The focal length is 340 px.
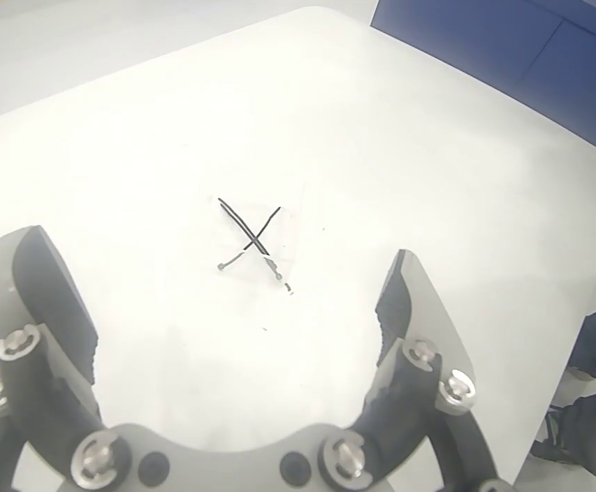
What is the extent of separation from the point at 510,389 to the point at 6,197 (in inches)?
18.92

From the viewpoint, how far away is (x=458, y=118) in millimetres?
506

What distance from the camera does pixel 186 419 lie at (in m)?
0.220

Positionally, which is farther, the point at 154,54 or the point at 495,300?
the point at 154,54

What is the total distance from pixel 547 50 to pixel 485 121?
18.8 centimetres

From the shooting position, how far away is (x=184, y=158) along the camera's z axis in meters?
0.352

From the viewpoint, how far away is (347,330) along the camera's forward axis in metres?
0.287

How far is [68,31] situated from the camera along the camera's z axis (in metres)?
1.627

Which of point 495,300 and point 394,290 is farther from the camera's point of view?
point 495,300

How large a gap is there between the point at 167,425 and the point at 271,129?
13.17 inches

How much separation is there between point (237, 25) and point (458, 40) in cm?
177.6

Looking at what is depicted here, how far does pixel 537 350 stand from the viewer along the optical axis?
32.1 cm

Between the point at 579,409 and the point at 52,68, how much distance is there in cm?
231.5

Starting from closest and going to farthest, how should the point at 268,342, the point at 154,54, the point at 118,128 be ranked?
the point at 268,342, the point at 118,128, the point at 154,54

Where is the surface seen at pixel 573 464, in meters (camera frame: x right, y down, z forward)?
(0.681, 0.537, 0.893)

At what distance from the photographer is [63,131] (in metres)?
0.335

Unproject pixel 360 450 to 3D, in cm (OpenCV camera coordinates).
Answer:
(1.1, 3.8, 6.4)

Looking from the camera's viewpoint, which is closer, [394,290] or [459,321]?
[394,290]

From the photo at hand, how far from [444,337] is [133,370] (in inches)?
8.49

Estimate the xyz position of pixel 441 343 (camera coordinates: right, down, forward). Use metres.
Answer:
(0.037, 0.025, 0.094)

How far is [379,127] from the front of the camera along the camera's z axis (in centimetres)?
45.5

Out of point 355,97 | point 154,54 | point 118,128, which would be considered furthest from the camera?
point 154,54

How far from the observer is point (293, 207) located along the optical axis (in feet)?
1.141
